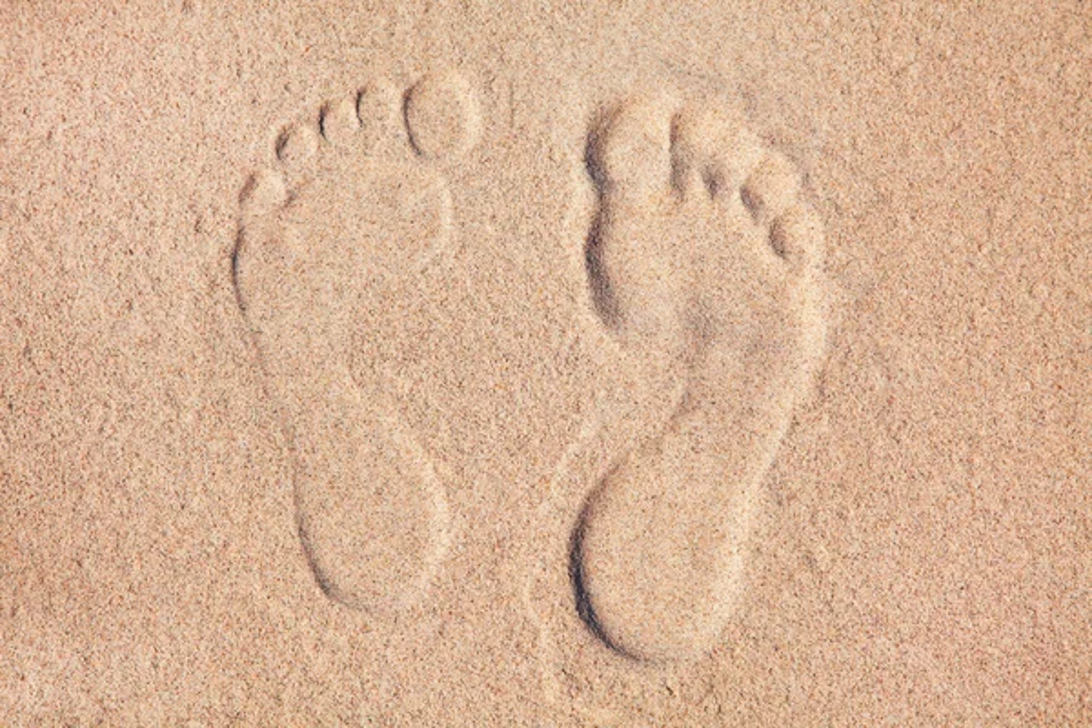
1. How long is the left foot imprint at pixel (x=313, y=312) at its longest point?
228 mm
2. To pick up the footprint in sand at pixel (x=719, y=346), how wide is it across?
84 mm
3. What width must the gripper clear to close on the left foot imprint at pixel (x=313, y=312)?
92 mm
4. Give me the direct distance from the left foot imprint at pixel (x=313, y=312) to the footprint in sand at pixel (x=719, y=346).
181 mm
5. How long is it, the footprint in sand at pixel (x=719, y=346)?
242 mm
